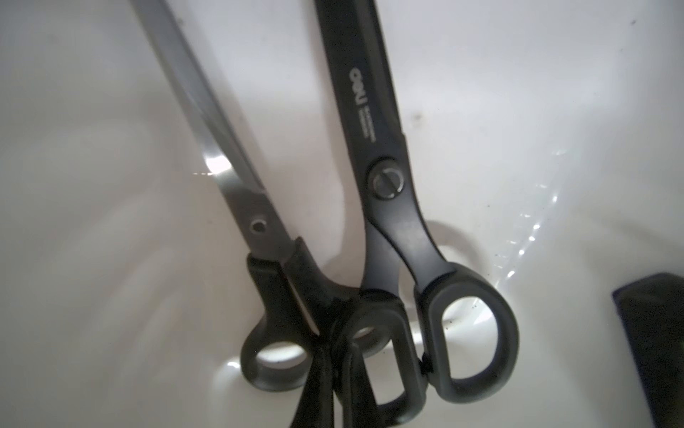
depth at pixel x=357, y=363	3 in
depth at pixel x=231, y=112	3 in
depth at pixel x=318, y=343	5 in
